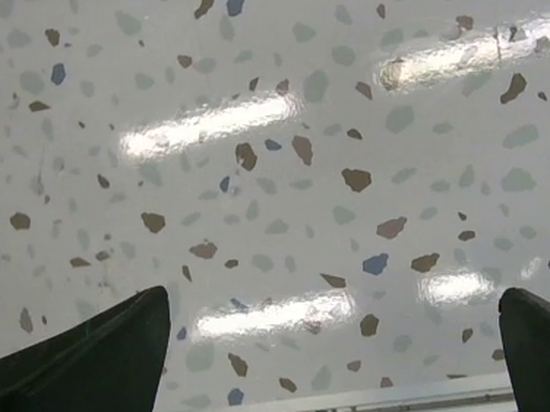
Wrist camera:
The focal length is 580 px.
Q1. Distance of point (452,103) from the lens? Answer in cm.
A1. ~34.5 cm

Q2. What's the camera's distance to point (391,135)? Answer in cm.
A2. ~36.0 cm

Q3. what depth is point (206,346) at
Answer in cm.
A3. ~42.2 cm

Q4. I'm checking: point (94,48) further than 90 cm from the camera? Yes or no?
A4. No

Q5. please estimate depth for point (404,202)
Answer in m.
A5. ~0.361 m

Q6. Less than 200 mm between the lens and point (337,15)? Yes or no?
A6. No

